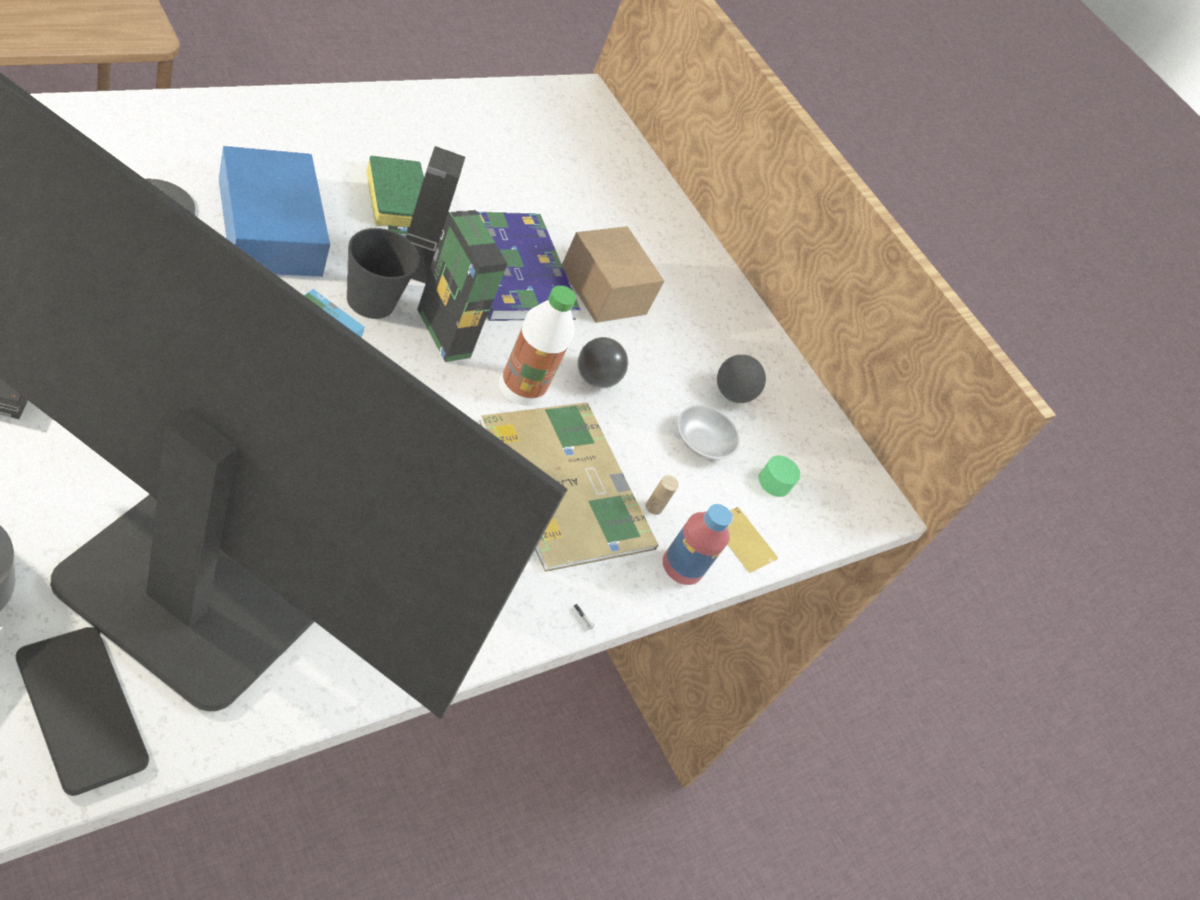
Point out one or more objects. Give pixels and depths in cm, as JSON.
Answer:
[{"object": "phone", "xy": [81, 710], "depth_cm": 108.4}, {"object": "box", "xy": [611, 274], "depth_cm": 161.0}]

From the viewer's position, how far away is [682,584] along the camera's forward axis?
1.418 metres

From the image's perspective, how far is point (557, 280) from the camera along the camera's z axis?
1.641 meters

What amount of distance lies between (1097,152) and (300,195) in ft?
12.462

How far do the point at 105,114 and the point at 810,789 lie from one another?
172.2cm

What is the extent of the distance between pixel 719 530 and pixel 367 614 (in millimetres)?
468

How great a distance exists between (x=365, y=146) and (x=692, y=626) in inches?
38.99

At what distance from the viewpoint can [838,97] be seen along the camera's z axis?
160.04 inches

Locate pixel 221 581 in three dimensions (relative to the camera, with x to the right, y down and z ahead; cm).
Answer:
(-38.2, 13.3, 120.7)

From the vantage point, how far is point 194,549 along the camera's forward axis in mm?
1069

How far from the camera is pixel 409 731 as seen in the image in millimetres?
2138

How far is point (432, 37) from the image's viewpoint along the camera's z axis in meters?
3.470

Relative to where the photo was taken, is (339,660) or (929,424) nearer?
(339,660)

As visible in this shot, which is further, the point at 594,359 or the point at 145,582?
the point at 594,359

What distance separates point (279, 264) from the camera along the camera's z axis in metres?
1.486

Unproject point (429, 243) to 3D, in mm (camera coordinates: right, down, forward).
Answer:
(-218, -264, 1526)

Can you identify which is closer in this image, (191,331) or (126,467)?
(191,331)

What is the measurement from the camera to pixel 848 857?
7.496ft
